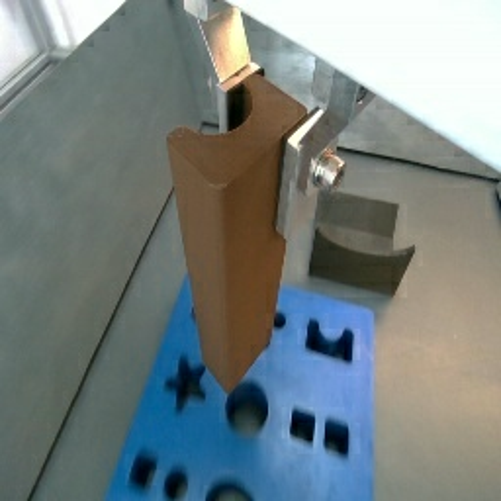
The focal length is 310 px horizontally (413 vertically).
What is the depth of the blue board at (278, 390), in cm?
31.7
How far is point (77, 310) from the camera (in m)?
0.373
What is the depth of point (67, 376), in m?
0.355
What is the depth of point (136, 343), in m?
0.396
